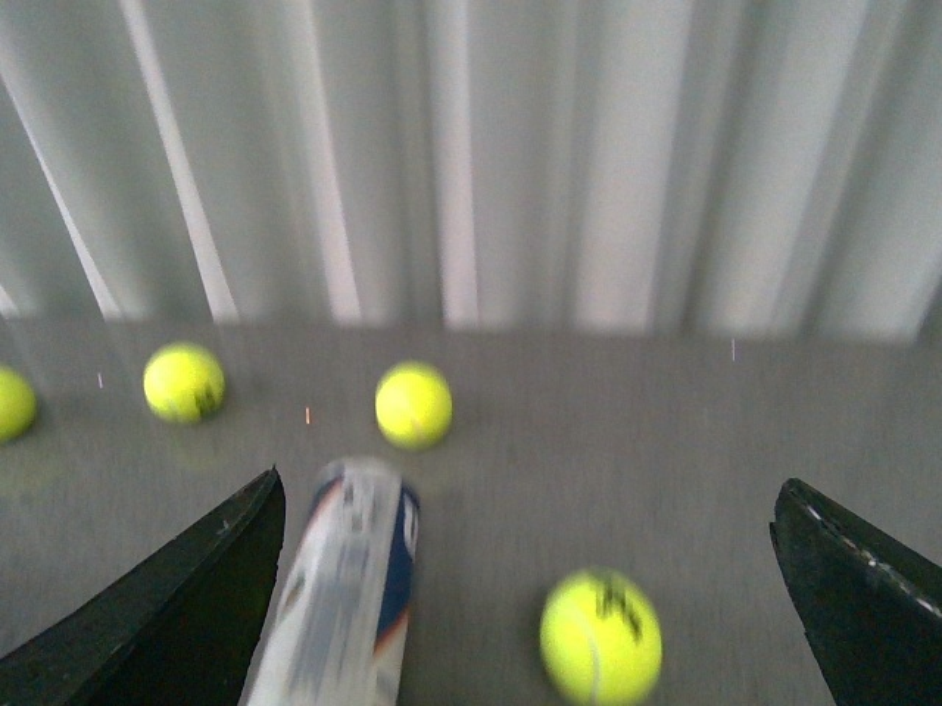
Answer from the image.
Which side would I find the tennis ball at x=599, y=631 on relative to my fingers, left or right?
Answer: right
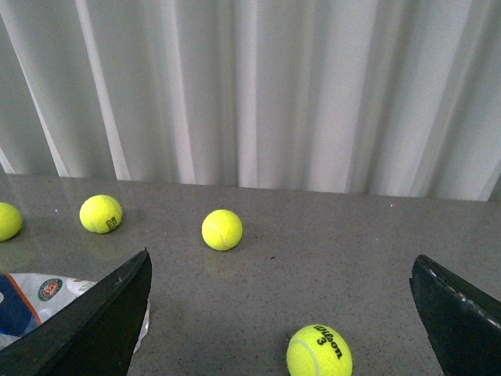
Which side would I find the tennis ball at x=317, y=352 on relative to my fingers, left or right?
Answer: right
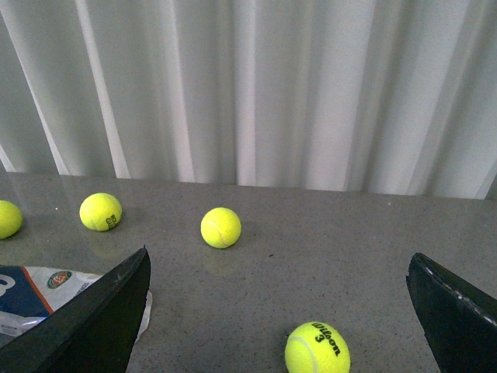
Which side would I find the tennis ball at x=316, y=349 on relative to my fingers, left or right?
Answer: right
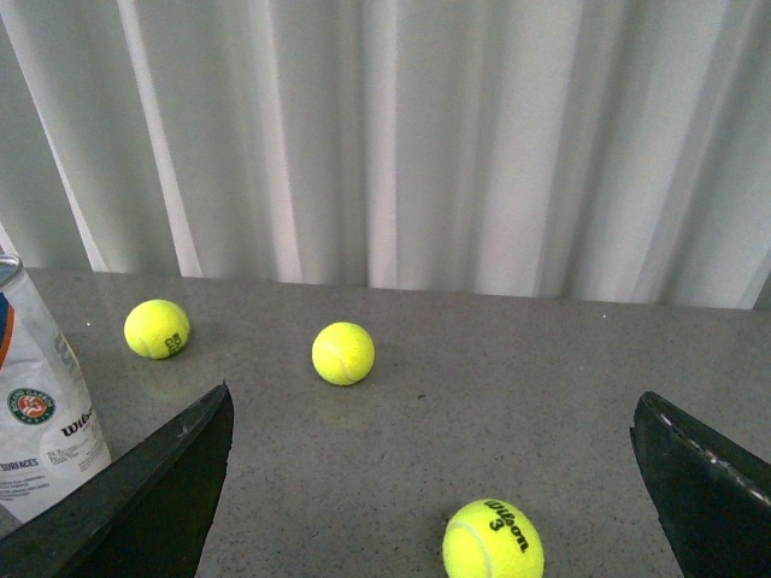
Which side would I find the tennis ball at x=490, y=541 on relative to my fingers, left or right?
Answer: right
